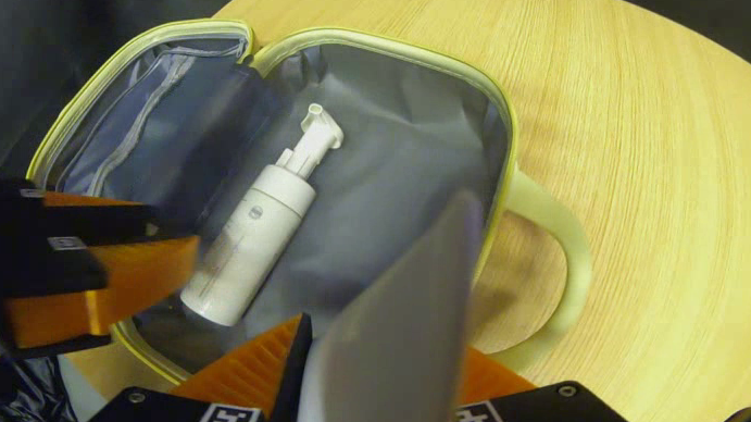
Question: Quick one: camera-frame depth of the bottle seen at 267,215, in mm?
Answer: 250

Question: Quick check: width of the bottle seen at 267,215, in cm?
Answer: 4.8

